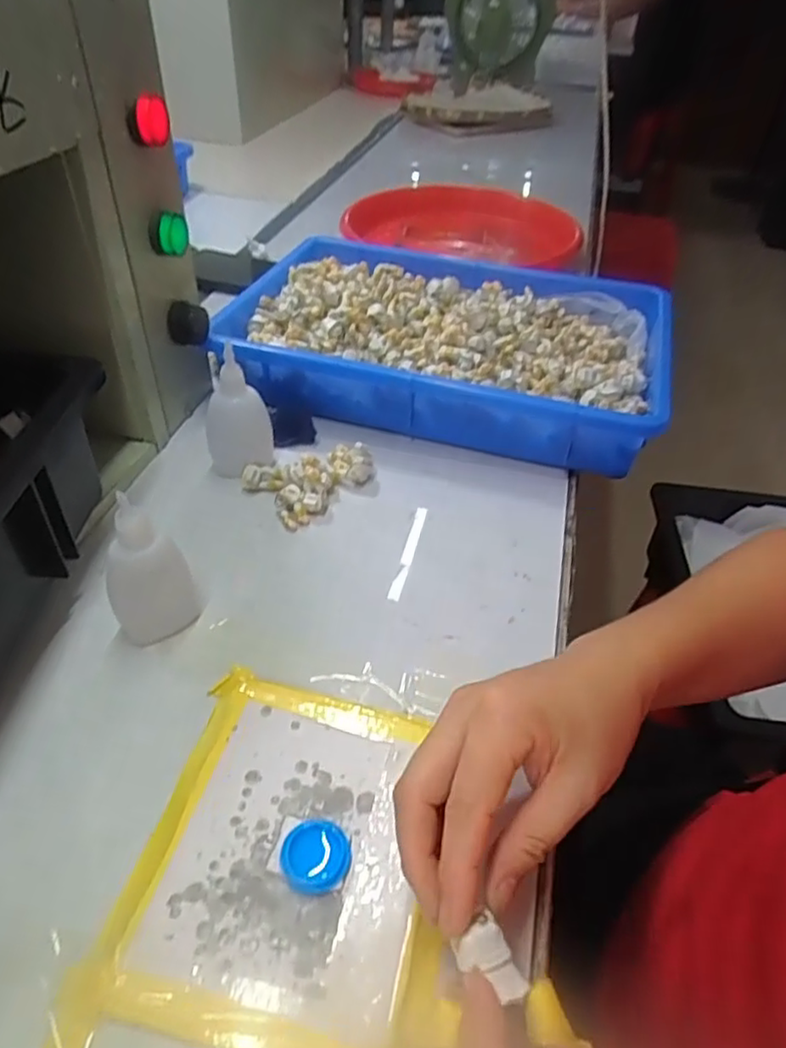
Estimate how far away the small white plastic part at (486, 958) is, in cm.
21.6
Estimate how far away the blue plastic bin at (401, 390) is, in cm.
57.4
